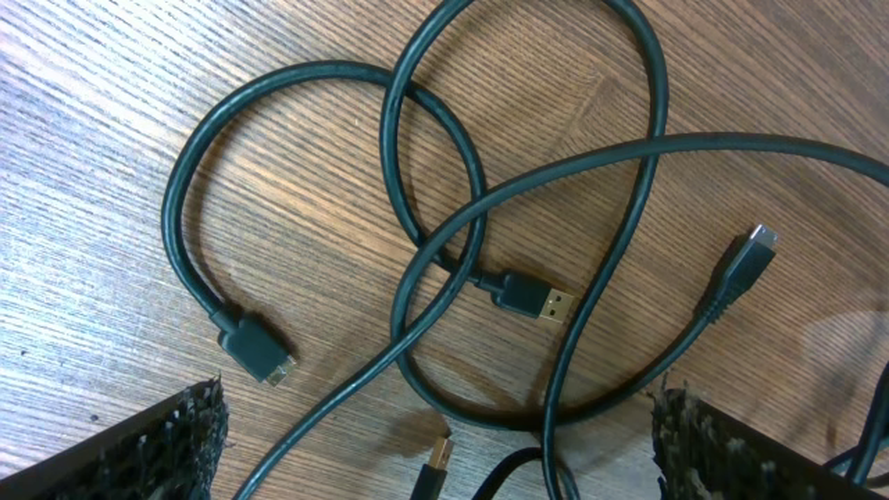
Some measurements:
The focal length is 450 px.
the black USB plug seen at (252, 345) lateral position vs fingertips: left 6.6 centimetres
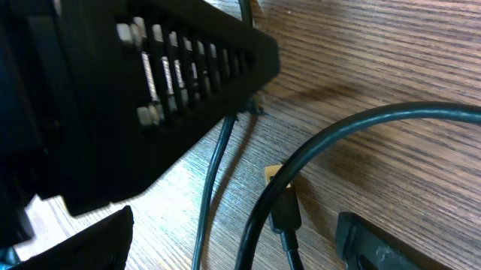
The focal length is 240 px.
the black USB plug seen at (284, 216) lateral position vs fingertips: right 2.2 centimetres
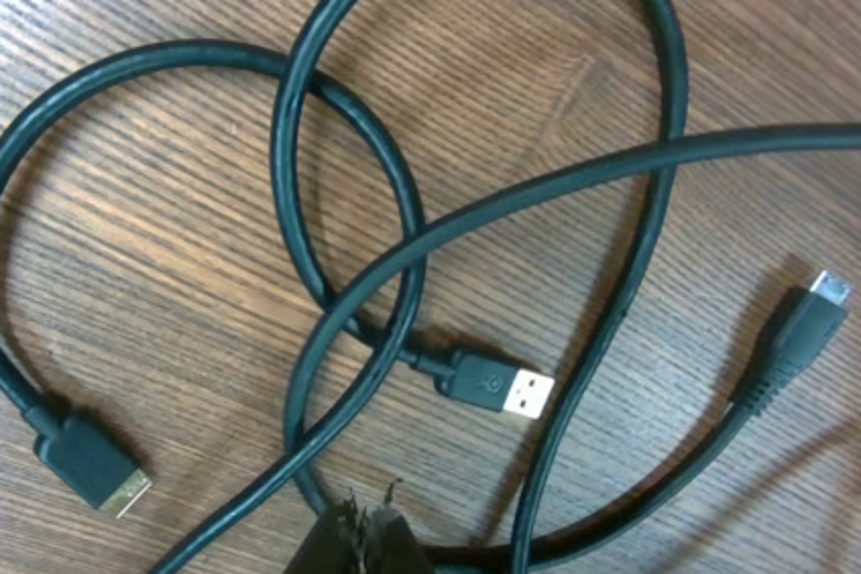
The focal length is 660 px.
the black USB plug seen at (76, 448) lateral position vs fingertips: left 6.8 centimetres
